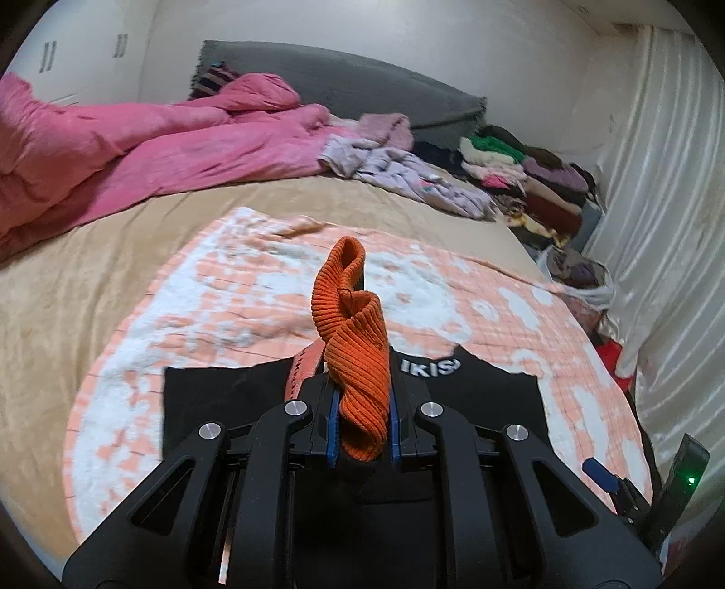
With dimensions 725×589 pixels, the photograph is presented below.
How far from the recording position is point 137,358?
0.766 feet

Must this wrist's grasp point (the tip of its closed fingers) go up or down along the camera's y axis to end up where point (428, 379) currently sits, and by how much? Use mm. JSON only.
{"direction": "down", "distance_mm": 81}

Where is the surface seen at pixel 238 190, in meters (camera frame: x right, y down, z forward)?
(-0.328, -0.261, 0.653)

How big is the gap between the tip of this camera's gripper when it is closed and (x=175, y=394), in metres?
0.218

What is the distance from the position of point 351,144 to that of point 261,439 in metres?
0.997

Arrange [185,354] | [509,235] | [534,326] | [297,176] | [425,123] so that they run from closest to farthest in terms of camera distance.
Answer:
[185,354]
[534,326]
[297,176]
[509,235]
[425,123]

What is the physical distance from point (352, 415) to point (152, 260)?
469mm

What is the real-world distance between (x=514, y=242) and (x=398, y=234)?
0.568 metres

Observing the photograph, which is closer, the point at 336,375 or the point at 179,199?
the point at 336,375

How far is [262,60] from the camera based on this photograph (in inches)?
52.84

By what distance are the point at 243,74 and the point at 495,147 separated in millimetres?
1737

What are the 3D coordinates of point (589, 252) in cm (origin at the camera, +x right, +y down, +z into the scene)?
(158.9, -25.7, 146.5)

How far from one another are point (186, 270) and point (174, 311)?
98mm

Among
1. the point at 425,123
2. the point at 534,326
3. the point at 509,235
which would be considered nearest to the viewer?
the point at 534,326

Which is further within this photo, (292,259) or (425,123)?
(425,123)

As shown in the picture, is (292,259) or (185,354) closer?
(185,354)

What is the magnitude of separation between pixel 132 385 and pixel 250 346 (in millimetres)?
156

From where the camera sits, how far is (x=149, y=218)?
46.5cm

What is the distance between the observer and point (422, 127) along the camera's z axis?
1.679m

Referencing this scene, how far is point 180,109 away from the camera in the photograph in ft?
2.282

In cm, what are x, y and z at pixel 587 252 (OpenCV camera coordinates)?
(157.9, -25.4, 147.1)

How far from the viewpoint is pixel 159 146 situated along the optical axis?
54.4 centimetres

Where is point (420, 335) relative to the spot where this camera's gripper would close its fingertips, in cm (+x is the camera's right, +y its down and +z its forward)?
(8.9, 3.6, 28.5)

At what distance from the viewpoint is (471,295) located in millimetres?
550

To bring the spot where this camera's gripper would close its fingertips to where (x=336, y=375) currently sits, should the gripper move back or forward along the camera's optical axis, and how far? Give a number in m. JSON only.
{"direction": "back", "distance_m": 0.043}

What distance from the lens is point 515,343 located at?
0.464m

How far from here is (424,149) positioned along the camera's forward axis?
5.474ft
